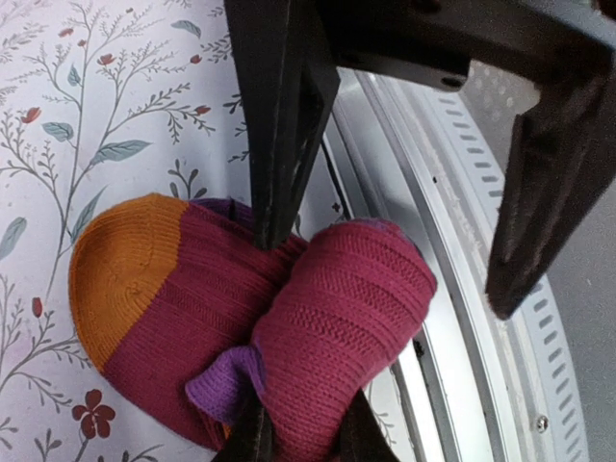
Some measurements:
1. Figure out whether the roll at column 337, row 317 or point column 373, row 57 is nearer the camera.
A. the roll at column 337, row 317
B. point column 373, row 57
A
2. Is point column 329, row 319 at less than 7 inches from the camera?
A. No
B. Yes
B
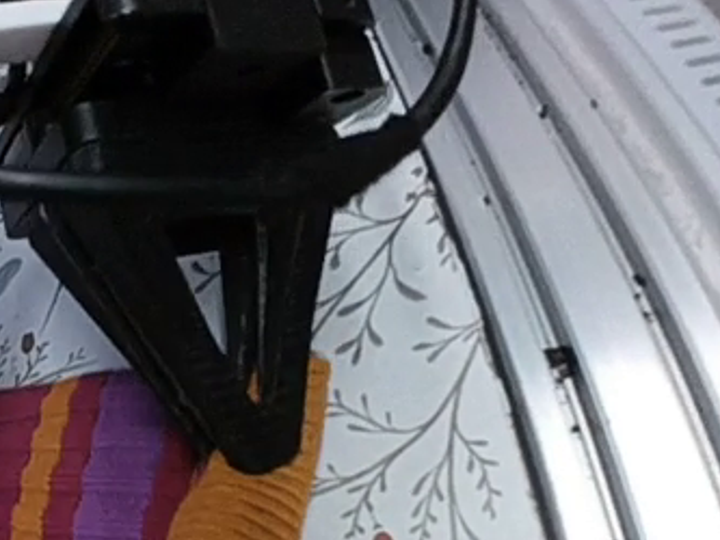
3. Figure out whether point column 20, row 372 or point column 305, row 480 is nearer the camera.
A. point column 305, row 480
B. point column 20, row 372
A
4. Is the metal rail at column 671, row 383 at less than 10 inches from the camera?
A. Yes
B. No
A
